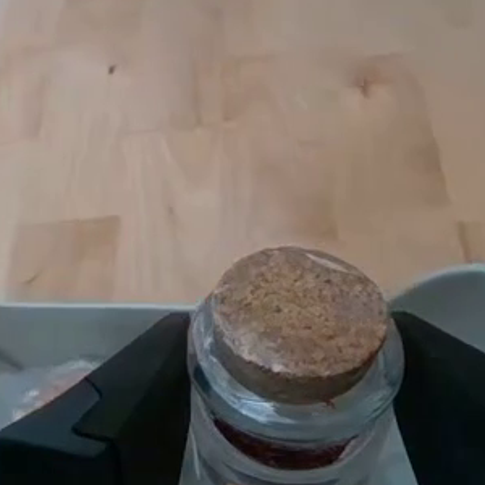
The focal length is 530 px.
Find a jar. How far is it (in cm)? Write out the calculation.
Position in the image: (293, 338)
Opposite edges: (191, 392), (395, 392)
Apparent span = 395 - 191 = 204 px
Actual span ~ 3.4 cm
Depth = focal length * actual span / apparent span = 530 * 3.4 / 204 = 8.8 cm
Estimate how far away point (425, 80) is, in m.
0.24
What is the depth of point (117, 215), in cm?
23.1
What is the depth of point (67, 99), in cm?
27.0
